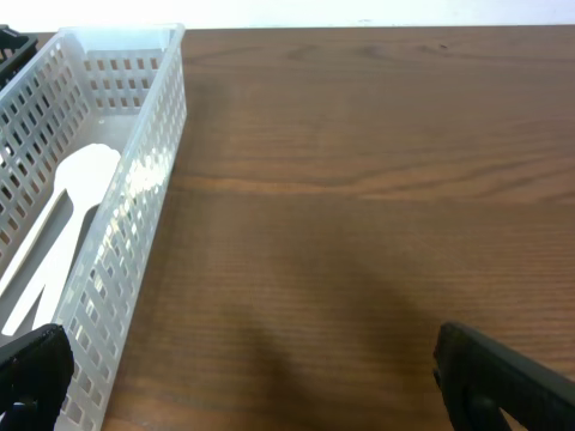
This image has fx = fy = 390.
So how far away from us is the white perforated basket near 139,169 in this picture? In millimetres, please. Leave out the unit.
233
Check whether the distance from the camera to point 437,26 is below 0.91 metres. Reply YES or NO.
YES
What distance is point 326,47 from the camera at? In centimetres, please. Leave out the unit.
51.0
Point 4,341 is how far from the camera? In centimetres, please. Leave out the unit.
22.3
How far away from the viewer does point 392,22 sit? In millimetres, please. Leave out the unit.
554
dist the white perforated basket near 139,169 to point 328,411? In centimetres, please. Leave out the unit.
17.7
